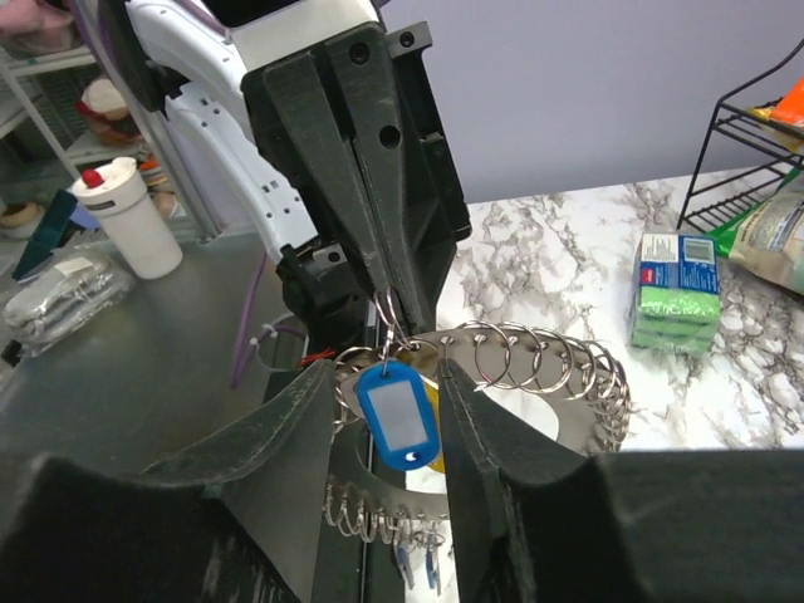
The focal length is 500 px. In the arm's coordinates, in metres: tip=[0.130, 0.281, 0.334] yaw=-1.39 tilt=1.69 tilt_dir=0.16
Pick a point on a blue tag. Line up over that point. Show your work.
Blue tag: at (392, 395)
Going straight down, the gripper lands at: (390, 390)
Error right in the image ≈ 0.000 m
Error up in the image ≈ -0.001 m
Image right, in the arm's axes = (cos(yaw), sin(yaw)) = (cos(-1.39), sin(-1.39)) = (0.180, -0.984)
Image up, in the arm's axes = (-sin(yaw), cos(yaw)) = (0.984, 0.180)
Move = error right · image right + error up · image up = 0.000 · (0.180, -0.984) + (-0.001) · (0.984, 0.180) = (-0.001, 0.000) m
Goal = tip + move = (0.130, 0.281) + (-0.001, 0.000) = (0.129, 0.281) m
Distance to move = √((-0.001)² + 0.000²) = 0.001 m
Already lined up (within 0.02 m)? 0.001 < 0.02, so yes
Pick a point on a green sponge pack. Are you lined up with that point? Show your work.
Green sponge pack: at (673, 317)
Going straight down, the gripper lands at: (390, 390)
Error right in the image ≈ 0.240 m
Error up in the image ≈ 0.246 m
Image right, in the arm's axes = (cos(yaw), sin(yaw)) = (cos(-1.39), sin(-1.39)) = (0.180, -0.984)
Image up, in the arm's axes = (-sin(yaw), cos(yaw)) = (0.984, 0.180)
Move = error right · image right + error up · image up = 0.240 · (0.180, -0.984) + 0.246 · (0.984, 0.180) = (0.285, -0.192) m
Goal = tip + move = (0.130, 0.281) + (0.285, -0.192) = (0.415, 0.089) m
Distance to move = √(0.285² + (-0.192)²) = 0.344 m
Lined up (within 0.02 m)? 0.344 ≥ 0.02, so no
